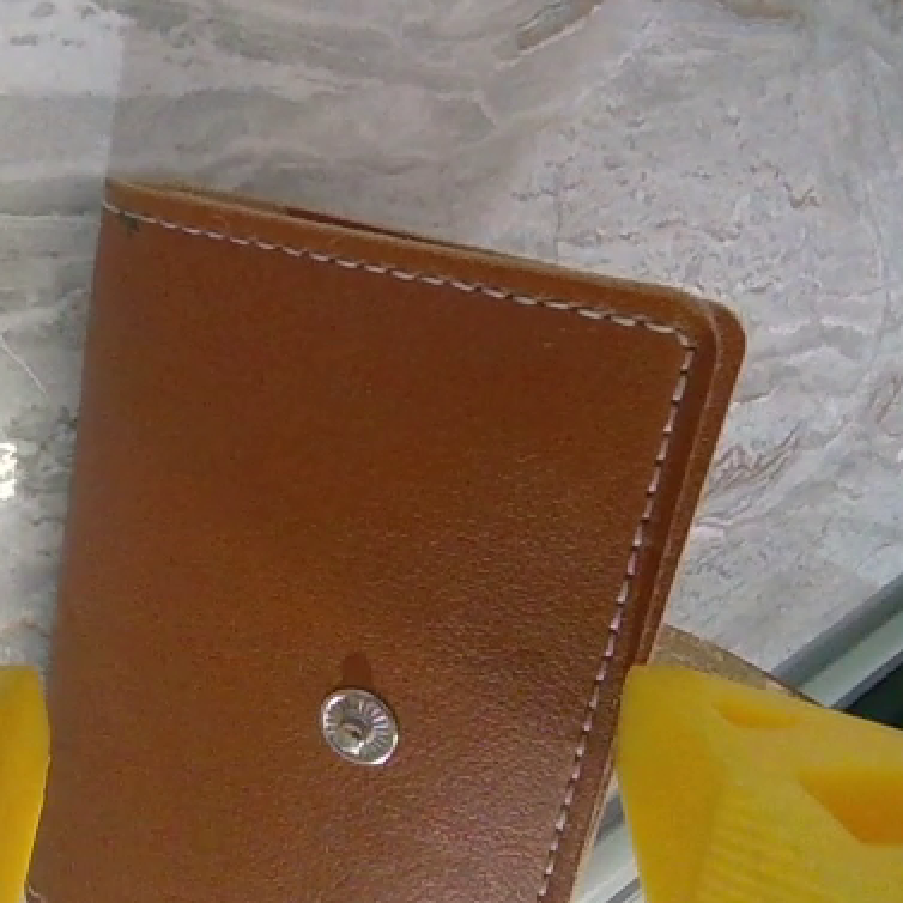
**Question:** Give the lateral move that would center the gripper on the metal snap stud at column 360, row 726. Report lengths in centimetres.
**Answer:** right: 0.3

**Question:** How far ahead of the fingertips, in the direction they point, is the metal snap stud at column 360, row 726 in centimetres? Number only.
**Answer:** 1.1

